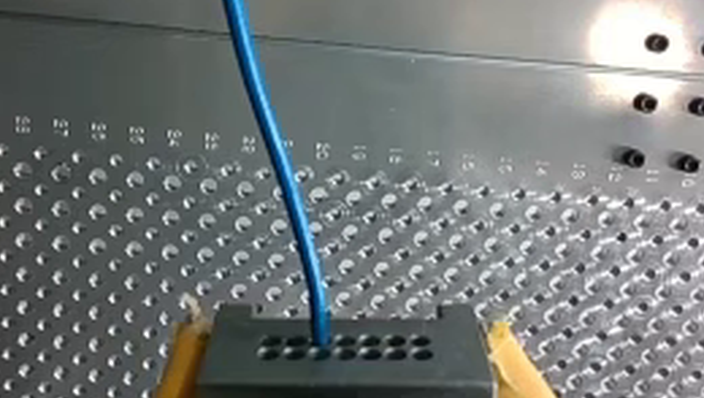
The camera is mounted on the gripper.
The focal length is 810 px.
- What's the distance to the spot at column 239, row 117 from the camera position?
- 43.4 cm
- How far away does the spot at column 280, row 217 sit from the point where this was shot?
- 44.9 cm
- What's the distance to the spot at column 407, row 277 from the camera position?
- 46.1 cm
